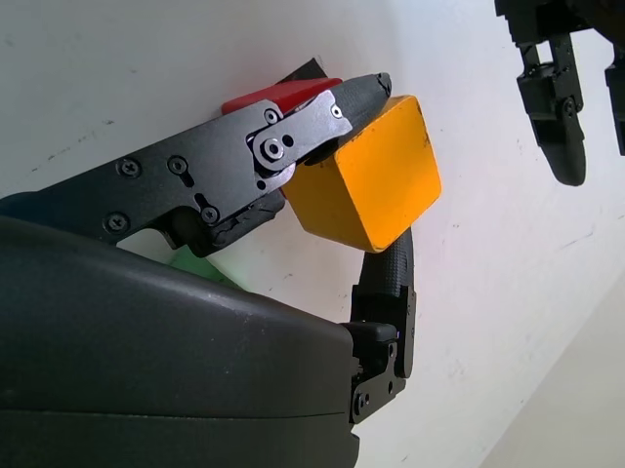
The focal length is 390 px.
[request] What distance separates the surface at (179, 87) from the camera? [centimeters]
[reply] 18.3 centimeters
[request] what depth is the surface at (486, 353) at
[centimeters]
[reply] 45.3 centimeters
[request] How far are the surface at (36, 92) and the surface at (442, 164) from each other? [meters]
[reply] 0.261 meters
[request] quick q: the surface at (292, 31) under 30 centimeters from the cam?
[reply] Yes
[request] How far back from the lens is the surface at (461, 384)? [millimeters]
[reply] 441 millimeters
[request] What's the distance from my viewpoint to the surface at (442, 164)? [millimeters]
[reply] 306 millimeters
